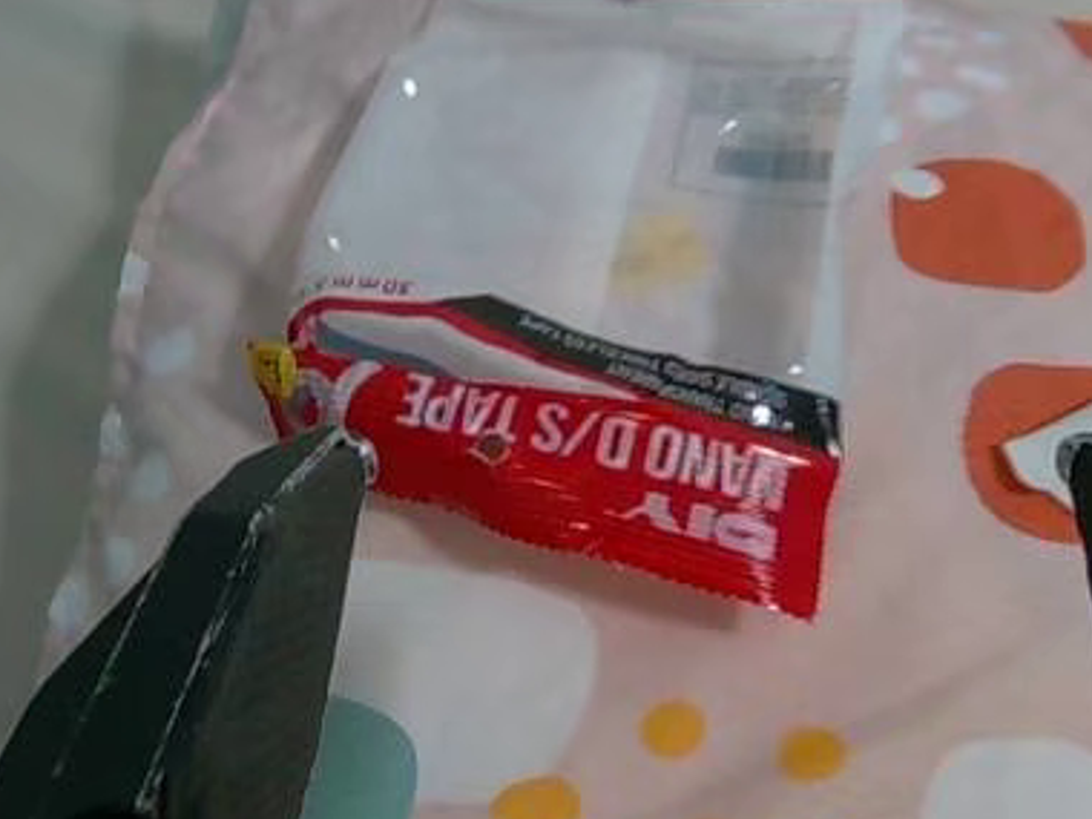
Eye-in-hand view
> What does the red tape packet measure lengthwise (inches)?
4.8 inches
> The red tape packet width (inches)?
1.7 inches
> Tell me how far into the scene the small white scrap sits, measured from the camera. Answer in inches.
10.2 inches
